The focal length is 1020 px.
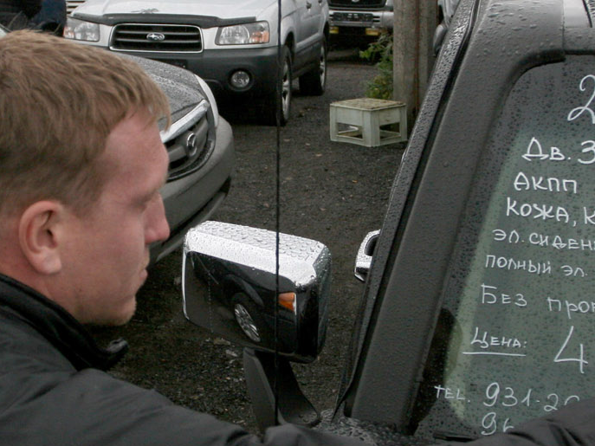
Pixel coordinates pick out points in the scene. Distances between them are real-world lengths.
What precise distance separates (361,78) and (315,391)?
29.8 feet

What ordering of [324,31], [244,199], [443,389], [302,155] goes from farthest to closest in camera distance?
[324,31] → [302,155] → [244,199] → [443,389]

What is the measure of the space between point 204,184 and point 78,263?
4122mm

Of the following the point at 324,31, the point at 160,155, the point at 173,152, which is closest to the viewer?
the point at 160,155

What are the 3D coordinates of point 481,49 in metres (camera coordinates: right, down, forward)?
(0.29, -0.28, 1.64)

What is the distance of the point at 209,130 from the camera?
547 cm

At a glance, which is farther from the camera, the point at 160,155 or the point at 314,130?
the point at 314,130

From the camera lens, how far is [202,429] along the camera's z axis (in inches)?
39.2

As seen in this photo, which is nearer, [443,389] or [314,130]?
[443,389]

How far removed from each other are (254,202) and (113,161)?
5.97 metres

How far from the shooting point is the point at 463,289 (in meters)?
1.58

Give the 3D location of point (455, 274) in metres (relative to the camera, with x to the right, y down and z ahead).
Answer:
(0.24, 0.08, 1.58)

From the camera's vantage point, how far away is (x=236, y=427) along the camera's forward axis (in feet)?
3.40

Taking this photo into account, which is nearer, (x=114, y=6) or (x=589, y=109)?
(x=589, y=109)

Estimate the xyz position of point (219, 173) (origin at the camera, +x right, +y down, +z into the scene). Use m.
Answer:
(-0.42, -0.27, 5.47)

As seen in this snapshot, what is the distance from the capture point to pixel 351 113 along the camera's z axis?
8471mm

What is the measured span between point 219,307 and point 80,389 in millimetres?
800

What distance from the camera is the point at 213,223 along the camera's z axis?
1.93 meters

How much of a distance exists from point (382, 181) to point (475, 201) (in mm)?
5942

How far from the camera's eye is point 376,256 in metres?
1.70

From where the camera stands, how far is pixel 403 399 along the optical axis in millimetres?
1546

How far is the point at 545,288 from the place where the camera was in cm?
158

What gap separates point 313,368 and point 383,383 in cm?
308
